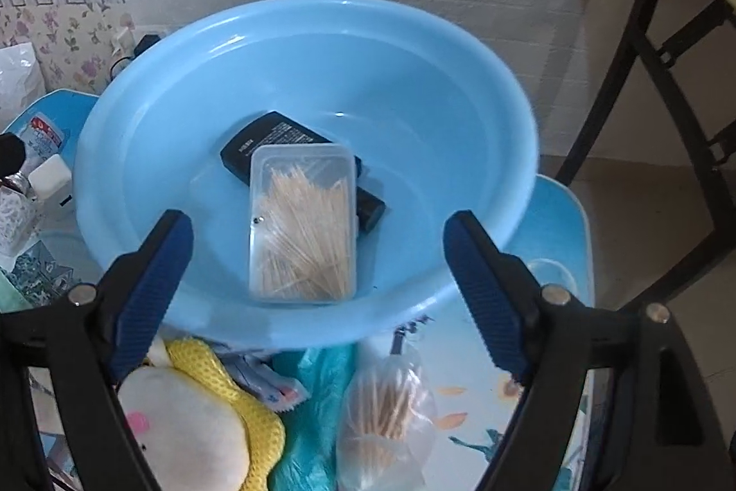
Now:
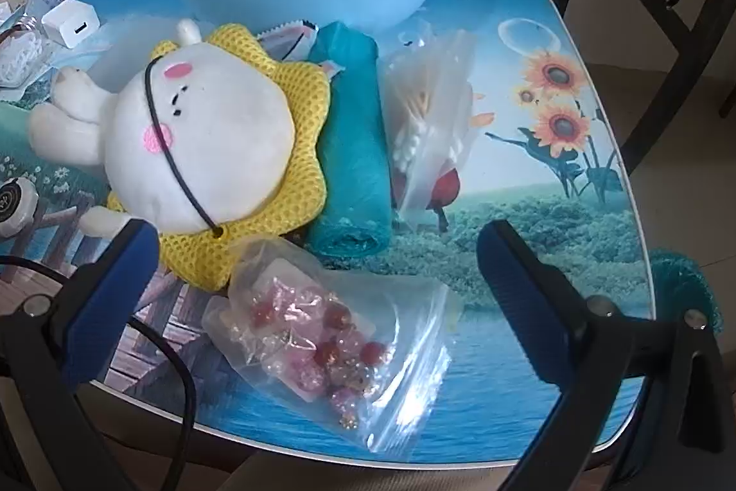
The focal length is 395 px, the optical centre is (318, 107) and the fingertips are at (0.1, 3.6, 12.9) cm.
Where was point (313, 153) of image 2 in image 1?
[263, 483]
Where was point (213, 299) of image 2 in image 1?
out of view
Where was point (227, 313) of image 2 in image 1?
out of view
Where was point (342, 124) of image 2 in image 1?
[296, 453]
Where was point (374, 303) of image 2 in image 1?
out of view
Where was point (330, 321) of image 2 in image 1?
out of view
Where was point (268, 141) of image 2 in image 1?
[222, 471]
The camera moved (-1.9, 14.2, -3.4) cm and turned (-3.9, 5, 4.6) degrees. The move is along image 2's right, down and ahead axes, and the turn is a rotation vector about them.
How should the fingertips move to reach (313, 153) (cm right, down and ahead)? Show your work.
Match in image 1: (263, 483)
Lens distortion: too large to triangulate
Depth ≈ 15.5 cm
Right of the camera = (x - centre x) * depth / focal length = (313 - 318) * 15.5 / 395 = -0.2 cm
Down from the camera = (y - centre y) * depth / focal length = (153 - 107) * 15.5 / 395 = 1.8 cm
From the fingertips = (right, down, depth) - fingertips = (-0.2, 1.8, 15.5) - (0.1, 3.6, 12.9) = (-0.3, -1.8, 2.6) cm
Would closing now pinch that exact spot? no
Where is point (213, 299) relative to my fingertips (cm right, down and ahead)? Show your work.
Match in image 1: out of view, so can't triangulate
Depth ≈ 12.6 cm
Right of the camera ≈ -3.8 cm
Down from the camera ≈ 6.9 cm
From the fingertips = (right, down, depth) - fingertips = (-3.8, 6.9, 12.6) - (0.1, 3.6, 12.9) = (-3.9, 3.3, -0.3) cm
Would closing now pinch that exact spot? no
